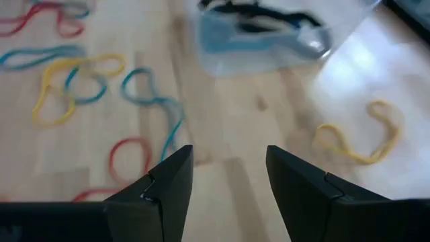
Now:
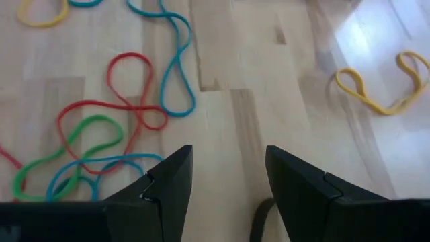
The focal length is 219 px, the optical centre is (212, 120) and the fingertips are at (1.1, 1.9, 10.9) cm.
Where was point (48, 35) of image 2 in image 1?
[57, 131]
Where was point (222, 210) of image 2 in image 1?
out of view
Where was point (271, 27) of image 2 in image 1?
[253, 97]
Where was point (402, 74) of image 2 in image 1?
[376, 123]
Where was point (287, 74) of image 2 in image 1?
[272, 137]
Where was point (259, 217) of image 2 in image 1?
out of view
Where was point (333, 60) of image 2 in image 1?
[312, 118]
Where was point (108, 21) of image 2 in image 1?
[109, 111]
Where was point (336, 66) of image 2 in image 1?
[317, 124]
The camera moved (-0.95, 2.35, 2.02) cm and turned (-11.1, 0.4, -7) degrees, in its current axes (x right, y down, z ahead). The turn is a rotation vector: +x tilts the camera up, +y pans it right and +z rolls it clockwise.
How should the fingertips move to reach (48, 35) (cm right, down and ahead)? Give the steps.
In image 1: (57, 131)
Lens distortion: small
With the camera's turn undone = (57, 131) rotated by (11.1, -0.4, 7) degrees = (54, 69)
Parallax in y = 69 − 35 = 34 px
Pixels from centre = 69 − 120 = -51 px
Depth = (focal length × move down − pixels from centre × move ahead) / parallax = (219 × 2.35 − (-51) × 2.02) / 34 = (514.65 − (-103.02)) / 34 = 617.67 / 34 = 18.2 cm
Right of the camera ≈ -13.9 cm
Down from the camera ≈ -7.2 cm
Offset = (right, down, depth) − fingertips = (-13.9, -7.2, 18.2) − (1.1, 1.9, 10.9) = (-15.0, -9.1, 7.3) cm
Between the fingers? no
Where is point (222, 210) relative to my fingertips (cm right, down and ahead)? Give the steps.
In image 1: out of view, so can't triangulate
Depth ≈ 15.0 cm
Right of the camera = (x − centre x) × depth / focal length = (222 − 212) × 15.0 / 219 = 0.7 cm
Down from the camera = (y − centre y) × depth / focal length = (210 − 120) × 15.0 / 219 = 6.2 cm
Offset = (right, down, depth) − fingertips = (0.7, 6.2, 15.0) − (1.1, 1.9, 10.9) = (-0.4, 4.3, 4.1) cm
Between the fingers? no
